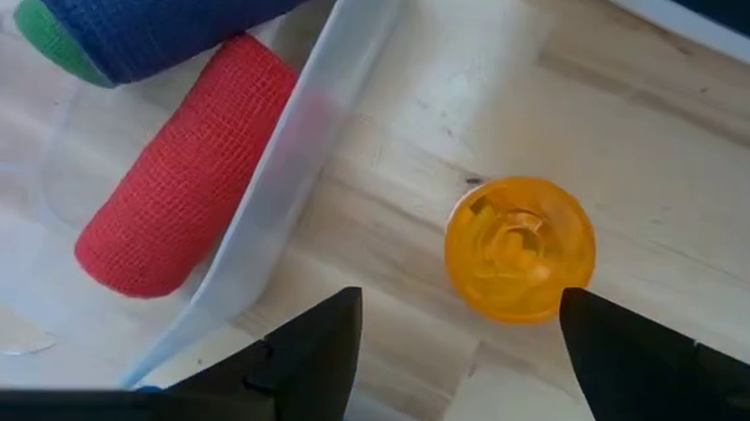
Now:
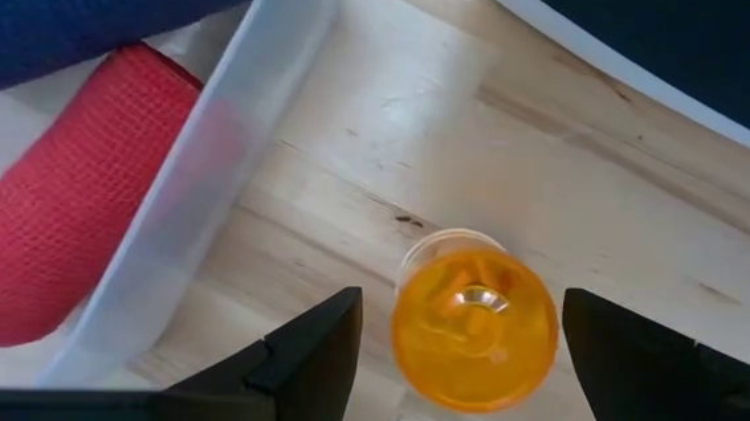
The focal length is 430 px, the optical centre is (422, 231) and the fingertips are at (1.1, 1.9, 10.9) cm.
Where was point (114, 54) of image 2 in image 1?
[227, 43]
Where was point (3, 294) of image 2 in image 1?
[146, 250]
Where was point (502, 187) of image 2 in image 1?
[565, 146]
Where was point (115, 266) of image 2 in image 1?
[232, 230]
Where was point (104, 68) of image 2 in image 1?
[219, 55]
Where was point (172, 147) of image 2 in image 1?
[279, 120]
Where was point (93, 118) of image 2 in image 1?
[212, 97]
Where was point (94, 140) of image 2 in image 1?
[214, 116]
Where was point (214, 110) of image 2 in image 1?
[310, 87]
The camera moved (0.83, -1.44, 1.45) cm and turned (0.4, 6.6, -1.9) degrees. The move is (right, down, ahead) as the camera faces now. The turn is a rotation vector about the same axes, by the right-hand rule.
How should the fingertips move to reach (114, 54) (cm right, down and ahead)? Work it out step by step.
Match in image 1: (227, 43)
Lens distortion: small
Without the rotation = (227, 43) rotated by (-0.4, -6.6, 1.9) degrees = (171, 28)
Disparity in x = 171 − 114 = 57 px
Pixels from centre = 171 − 422 = -251 px
Depth = (focal length × move right − pixels from centre × move ahead) / disparity = (430 × 0.83 − (-251) × 1.45) / 57 = (356.9 − (-363.95)) / 57 = 720.85 / 57 = 12.6 cm
Right of the camera ≈ -9.2 cm
Down from the camera ≈ -5.2 cm
From the fingertips = (right, down, depth) − fingertips = (-9.2, -5.2, 12.6) − (1.1, 1.9, 10.9) = (-10.3, -7.1, 1.7) cm
Between the fingers? no
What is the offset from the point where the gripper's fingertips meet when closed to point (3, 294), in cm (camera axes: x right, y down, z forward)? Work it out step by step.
Match in image 1: (146, 250)
Lens distortion: small
Without the rotation = (146, 250) rotated by (-0.4, -6.6, 1.9) degrees = (69, 244)
Disparity in x = 69 − 3 = 66 px
Pixels from centre = 69 − 422 = -353 px
Depth = (focal length × move right − pixels from centre × move ahead) / disparity = (430 × 0.83 − (-353) × 1.45) / 66 = (356.9 − (-511.85)) / 66 = 868.75 / 66 = 13.2 cm
Right of the camera ≈ -13.0 cm
Down from the camera ≈ 2.0 cm
From the fingertips = (right, down, depth) − fingertips = (-13.0, 2.0, 13.2) − (1.1, 1.9, 10.9) = (-14.1, 0.1, 2.3) cm
Between the fingers? no
